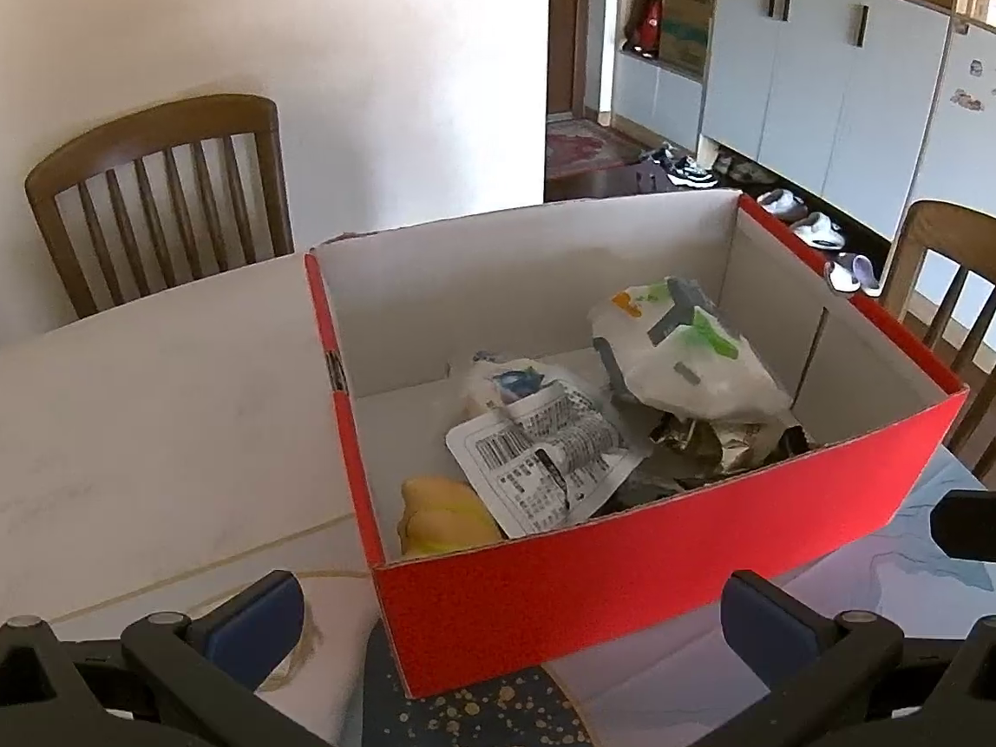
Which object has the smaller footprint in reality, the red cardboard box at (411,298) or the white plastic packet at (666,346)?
The white plastic packet
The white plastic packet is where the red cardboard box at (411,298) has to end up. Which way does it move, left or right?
Right
